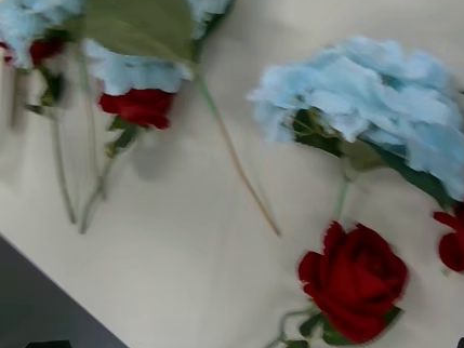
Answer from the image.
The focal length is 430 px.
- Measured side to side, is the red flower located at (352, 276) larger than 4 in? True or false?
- false
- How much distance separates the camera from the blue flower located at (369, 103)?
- 10.9 in
